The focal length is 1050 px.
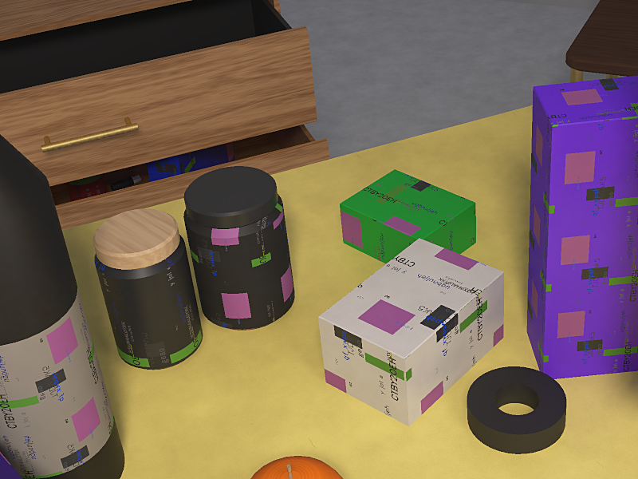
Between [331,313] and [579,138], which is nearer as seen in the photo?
[579,138]

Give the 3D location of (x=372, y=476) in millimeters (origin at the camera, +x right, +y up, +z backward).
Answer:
(37, -164, -725)

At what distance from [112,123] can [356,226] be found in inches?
27.93

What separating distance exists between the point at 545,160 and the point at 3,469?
39.5cm

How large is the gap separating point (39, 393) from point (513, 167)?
1.834 feet

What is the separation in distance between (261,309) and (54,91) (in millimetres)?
758

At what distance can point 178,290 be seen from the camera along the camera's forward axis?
0.80 meters

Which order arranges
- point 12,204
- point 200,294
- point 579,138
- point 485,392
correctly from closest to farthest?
point 12,204
point 579,138
point 485,392
point 200,294

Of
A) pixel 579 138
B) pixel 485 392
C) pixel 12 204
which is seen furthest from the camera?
pixel 485 392

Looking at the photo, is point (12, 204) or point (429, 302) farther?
point (429, 302)

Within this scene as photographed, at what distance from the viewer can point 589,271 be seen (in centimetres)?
73.1

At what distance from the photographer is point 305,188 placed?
1047mm

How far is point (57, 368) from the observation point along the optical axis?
659 millimetres

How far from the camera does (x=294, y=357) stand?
836mm

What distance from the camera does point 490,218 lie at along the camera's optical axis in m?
0.97

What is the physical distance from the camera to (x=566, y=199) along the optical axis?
69.6 cm

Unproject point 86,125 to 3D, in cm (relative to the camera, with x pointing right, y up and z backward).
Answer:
(-33.9, 16.6, -152.5)

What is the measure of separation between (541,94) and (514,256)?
24.8 cm

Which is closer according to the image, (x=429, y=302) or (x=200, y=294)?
(x=429, y=302)

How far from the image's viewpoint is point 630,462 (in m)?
0.71

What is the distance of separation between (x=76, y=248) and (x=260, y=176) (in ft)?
0.81

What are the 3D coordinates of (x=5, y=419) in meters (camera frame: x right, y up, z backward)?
(-0.200, -0.115, -0.667)

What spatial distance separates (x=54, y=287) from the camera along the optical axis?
2.093ft
